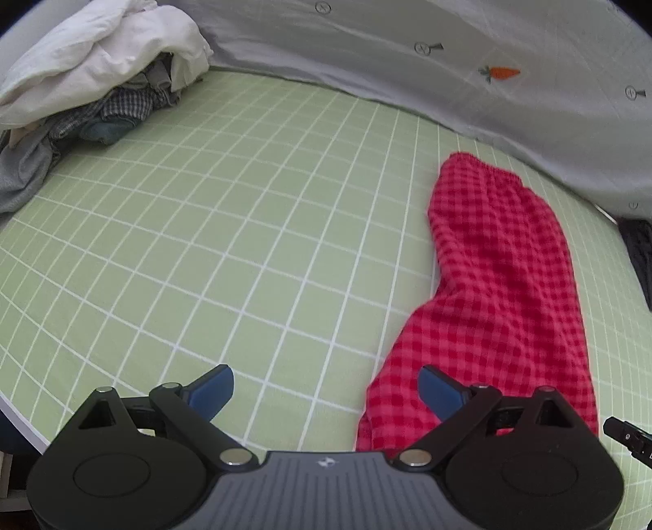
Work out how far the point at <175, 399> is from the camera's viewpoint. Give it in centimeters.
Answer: 8.2
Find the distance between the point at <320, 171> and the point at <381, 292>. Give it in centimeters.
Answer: 17.1
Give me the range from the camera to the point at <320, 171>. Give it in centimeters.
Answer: 34.2
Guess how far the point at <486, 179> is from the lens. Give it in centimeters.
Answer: 34.7
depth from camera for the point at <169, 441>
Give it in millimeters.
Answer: 60
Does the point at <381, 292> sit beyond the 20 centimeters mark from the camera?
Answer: Yep.
